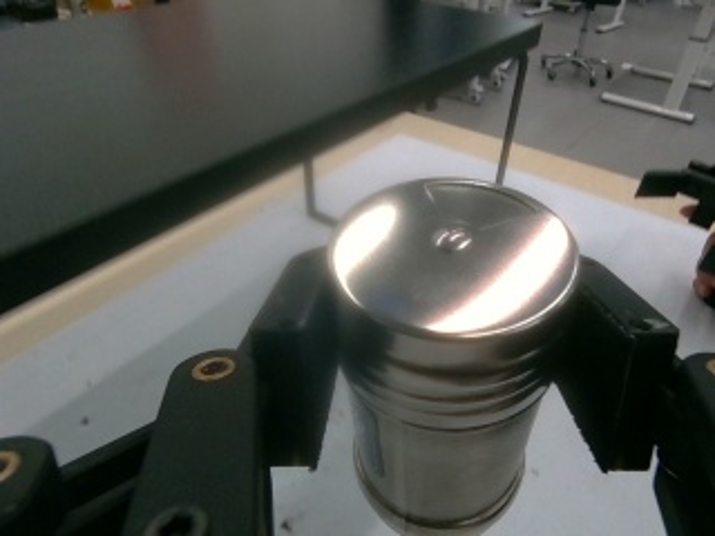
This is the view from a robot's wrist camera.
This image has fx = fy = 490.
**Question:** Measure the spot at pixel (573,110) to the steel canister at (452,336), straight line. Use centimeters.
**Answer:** The direct distance between the spot at pixel (573,110) and the steel canister at (452,336) works out to 290.7cm.

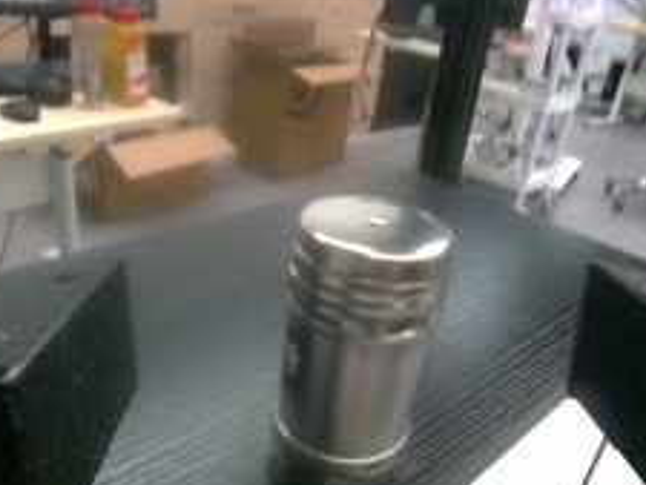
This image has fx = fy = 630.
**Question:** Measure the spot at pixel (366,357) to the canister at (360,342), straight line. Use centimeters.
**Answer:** The direct distance between the spot at pixel (366,357) and the canister at (360,342) works out to 0.5cm.

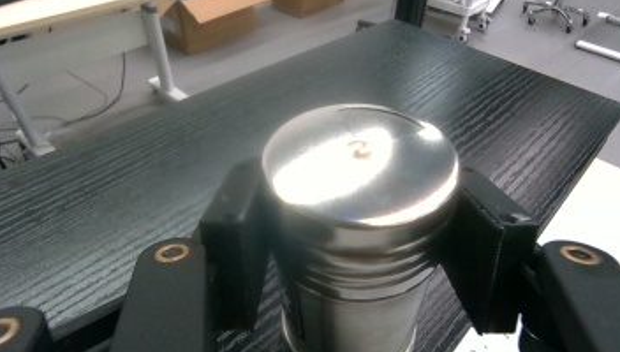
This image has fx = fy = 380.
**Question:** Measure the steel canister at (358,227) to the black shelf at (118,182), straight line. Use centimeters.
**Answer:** The direct distance between the steel canister at (358,227) and the black shelf at (118,182) works out to 15.6cm.

